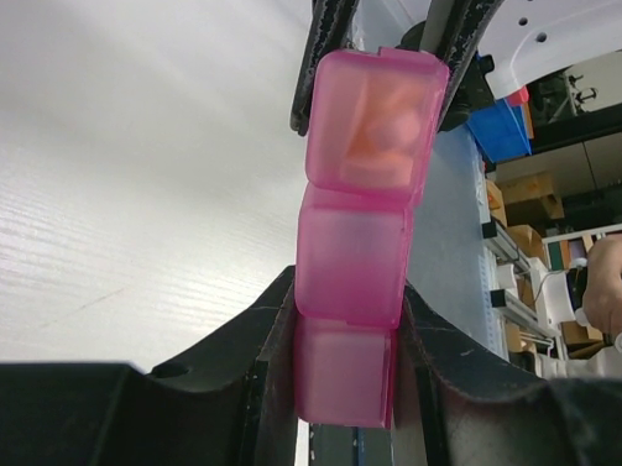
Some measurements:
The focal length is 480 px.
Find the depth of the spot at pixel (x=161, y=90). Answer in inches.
Around 11.6 inches.

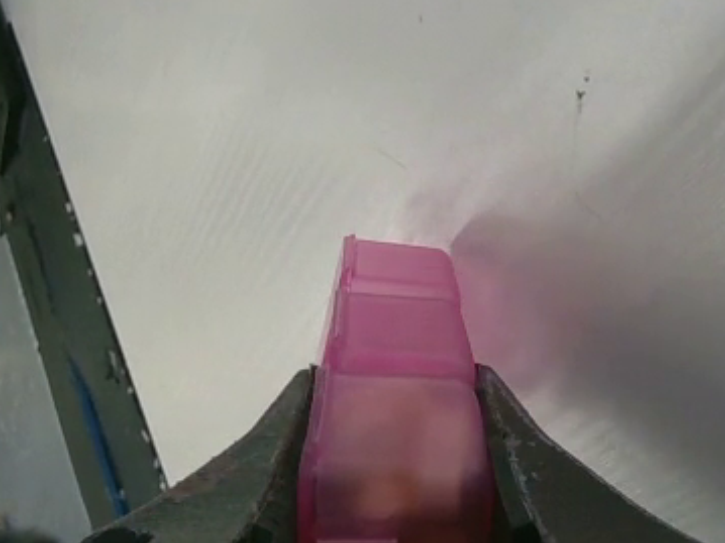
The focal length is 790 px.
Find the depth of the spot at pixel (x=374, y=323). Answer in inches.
Around 5.1 inches.

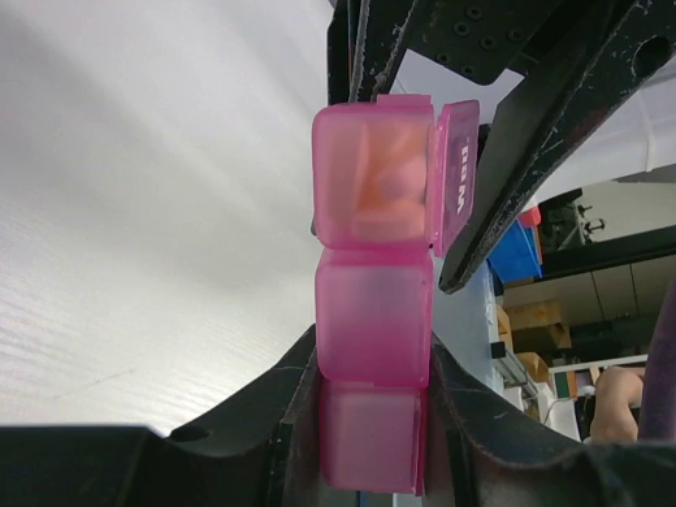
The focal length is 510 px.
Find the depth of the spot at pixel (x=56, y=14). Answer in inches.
Around 10.2 inches.

